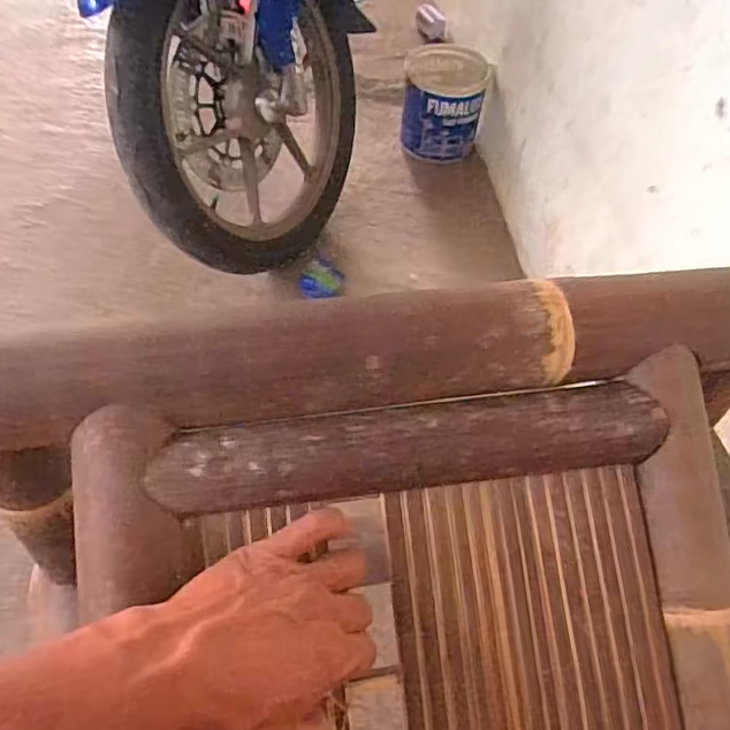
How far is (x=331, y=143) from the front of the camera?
1.263m

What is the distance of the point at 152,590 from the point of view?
38.3cm

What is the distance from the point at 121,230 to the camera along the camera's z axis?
1.291 m

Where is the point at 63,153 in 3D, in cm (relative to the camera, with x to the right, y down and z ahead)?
(-63.1, -44.3, 139.3)

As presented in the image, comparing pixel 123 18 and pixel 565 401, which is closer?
pixel 565 401

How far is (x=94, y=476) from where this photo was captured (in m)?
0.375

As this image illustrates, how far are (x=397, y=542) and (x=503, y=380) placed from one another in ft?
0.398

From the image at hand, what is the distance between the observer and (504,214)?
1.353 meters

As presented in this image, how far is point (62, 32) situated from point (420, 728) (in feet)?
5.828

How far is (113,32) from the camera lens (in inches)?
34.34

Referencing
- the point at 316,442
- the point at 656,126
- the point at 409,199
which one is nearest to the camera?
the point at 316,442

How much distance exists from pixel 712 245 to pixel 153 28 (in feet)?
2.467

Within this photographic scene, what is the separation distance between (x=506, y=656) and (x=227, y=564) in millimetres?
182

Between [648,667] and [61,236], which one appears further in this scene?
[61,236]

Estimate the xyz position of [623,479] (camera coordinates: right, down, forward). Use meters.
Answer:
(0.169, 0.075, 0.433)

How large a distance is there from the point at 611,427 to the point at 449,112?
1.096 metres

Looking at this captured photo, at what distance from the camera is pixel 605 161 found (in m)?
0.961

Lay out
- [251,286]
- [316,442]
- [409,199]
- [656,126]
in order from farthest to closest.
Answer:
[409,199], [251,286], [656,126], [316,442]

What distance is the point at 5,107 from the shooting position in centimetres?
146.8

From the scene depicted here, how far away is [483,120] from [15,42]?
113.9 cm

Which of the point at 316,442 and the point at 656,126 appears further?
the point at 656,126

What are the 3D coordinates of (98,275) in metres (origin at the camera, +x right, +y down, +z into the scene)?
(-0.511, -0.171, 1.275)

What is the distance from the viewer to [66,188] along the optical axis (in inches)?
53.07
